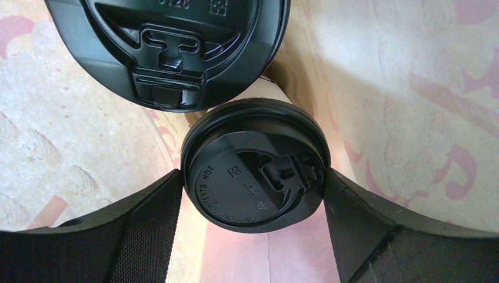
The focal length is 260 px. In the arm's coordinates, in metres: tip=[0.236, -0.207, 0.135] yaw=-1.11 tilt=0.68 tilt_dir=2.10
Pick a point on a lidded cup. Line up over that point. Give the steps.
Lidded cup: at (236, 188)
Where the gripper would land: (253, 174)
Offset right in the image ≈ 0.002 m
Offset up in the image ≈ 0.009 m, ignoring height (the point only appears below the landing spot because of the viewpoint)
Image right, in the arm's axes = (cos(yaw), sin(yaw)) = (cos(-1.11), sin(-1.11)) = (0.445, -0.896)
Image up, in the arm's axes = (-sin(yaw), cos(yaw)) = (0.896, 0.445)
Move = offset right * image right + offset up * image up = 0.002 * (0.445, -0.896) + 0.009 * (0.896, 0.445) = (0.009, 0.002) m
New position = tip + move = (0.236, -0.207) + (0.009, 0.002) = (0.245, -0.205) m
Length of the move = sqrt(0.009^2 + 0.002^2) = 0.009 m
Lined up to begin with (within 0.02 m)? 0.009 < 0.02, so yes
